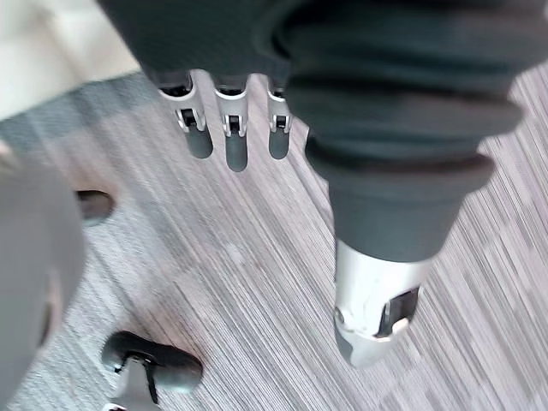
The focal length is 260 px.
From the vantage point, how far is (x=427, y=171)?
66 millimetres

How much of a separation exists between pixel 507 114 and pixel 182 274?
56.8cm

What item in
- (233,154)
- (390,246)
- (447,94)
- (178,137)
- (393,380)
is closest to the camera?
(447,94)

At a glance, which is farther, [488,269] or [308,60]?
[488,269]

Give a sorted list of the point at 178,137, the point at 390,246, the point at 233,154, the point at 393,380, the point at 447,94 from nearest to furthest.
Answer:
the point at 447,94, the point at 390,246, the point at 233,154, the point at 178,137, the point at 393,380

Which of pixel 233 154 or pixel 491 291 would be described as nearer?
pixel 233 154

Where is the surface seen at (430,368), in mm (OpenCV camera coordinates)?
(419, 438, 720)

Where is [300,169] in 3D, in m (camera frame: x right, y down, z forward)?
(0.047, -0.103, 0.625)

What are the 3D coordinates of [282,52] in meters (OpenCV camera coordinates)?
(0.001, -0.043, 0.070)

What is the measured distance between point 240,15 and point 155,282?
0.561 metres

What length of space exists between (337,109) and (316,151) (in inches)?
0.64

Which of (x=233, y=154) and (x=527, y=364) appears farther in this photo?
(x=527, y=364)

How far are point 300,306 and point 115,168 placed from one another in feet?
1.639

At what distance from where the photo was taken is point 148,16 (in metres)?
0.063

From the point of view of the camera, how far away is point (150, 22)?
6.4cm

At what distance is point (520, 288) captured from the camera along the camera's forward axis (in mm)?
827

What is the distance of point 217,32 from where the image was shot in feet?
0.213

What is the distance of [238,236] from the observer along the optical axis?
57.8 centimetres

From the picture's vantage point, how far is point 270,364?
0.590m

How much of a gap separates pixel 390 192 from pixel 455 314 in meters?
0.887

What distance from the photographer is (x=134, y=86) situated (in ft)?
1.735

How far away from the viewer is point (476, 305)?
0.773 m
